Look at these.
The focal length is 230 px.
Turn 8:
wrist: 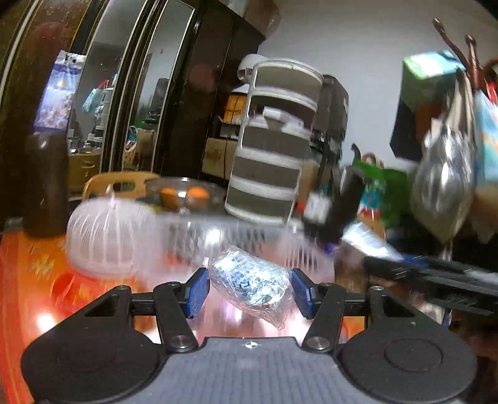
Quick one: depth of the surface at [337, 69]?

approx. 122 centimeters

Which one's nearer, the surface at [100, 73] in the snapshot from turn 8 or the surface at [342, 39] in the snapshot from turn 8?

the surface at [342, 39] in the snapshot from turn 8

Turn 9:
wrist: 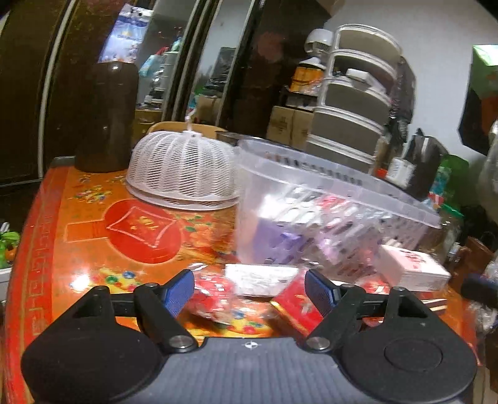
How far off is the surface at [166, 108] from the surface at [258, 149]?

approx. 86 centimeters

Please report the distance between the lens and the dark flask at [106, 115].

approx. 38 centimeters

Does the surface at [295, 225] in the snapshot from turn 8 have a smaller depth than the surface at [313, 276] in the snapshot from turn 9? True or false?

false

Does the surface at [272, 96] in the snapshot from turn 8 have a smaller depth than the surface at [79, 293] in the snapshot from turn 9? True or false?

false

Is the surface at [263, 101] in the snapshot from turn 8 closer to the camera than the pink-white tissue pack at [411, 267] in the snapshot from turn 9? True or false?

false

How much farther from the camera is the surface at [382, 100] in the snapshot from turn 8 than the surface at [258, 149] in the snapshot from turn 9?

76 centimeters

